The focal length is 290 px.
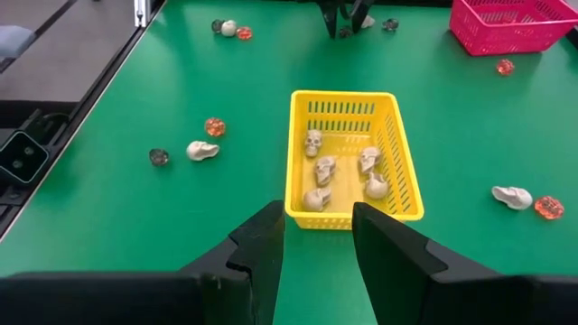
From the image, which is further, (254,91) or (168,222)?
(254,91)

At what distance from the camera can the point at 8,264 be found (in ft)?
0.886

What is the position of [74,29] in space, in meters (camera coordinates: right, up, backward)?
(-1.518, 0.943, -2.027)

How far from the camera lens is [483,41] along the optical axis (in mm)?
440

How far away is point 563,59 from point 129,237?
26.03 inches

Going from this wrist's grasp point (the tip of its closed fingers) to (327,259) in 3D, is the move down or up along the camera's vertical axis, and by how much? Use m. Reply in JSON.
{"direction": "down", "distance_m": 0.072}

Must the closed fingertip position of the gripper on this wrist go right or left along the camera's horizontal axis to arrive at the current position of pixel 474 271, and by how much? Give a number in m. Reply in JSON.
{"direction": "right", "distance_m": 0.026}

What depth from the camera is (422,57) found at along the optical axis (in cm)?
46.6

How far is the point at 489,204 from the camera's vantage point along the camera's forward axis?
0.310 m

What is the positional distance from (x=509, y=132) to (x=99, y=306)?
0.454m

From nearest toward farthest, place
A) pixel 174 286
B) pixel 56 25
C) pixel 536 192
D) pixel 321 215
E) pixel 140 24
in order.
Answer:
pixel 174 286, pixel 321 215, pixel 536 192, pixel 140 24, pixel 56 25

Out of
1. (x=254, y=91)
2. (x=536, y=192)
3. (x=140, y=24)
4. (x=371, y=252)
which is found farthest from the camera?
(x=140, y=24)

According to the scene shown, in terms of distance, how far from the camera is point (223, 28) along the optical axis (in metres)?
0.490

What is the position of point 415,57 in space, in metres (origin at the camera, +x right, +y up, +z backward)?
(0.199, 0.171, -0.466)

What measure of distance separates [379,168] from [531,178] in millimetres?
175

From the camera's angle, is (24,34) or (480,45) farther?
(24,34)

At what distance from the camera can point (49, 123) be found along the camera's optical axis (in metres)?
0.346

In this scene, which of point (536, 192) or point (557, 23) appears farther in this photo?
point (557, 23)

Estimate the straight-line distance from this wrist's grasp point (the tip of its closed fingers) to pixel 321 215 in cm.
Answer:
14.5

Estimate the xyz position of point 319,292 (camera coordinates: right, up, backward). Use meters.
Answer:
(0.024, -0.114, -0.260)

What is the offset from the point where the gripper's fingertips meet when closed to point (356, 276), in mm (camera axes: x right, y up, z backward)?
(49, -85, -159)

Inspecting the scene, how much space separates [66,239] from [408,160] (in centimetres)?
33.9

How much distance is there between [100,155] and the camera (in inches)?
13.62

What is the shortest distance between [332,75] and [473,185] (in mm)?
239

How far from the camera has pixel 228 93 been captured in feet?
1.352

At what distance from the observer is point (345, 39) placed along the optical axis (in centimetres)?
49.6
